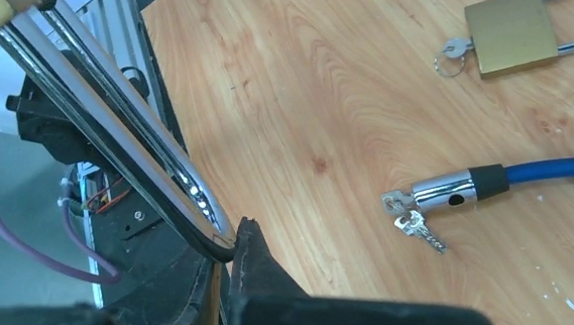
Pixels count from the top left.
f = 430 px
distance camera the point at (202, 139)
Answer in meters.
0.450 meters from the camera.
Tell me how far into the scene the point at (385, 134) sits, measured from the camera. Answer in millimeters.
Maybe 372 millimeters.
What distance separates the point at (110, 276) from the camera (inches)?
Depth: 16.7 inches.
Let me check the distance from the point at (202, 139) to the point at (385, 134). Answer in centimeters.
Roughly 18.7 centimeters in a straight line.
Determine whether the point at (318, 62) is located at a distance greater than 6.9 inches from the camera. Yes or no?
yes
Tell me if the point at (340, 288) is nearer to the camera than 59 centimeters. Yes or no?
yes
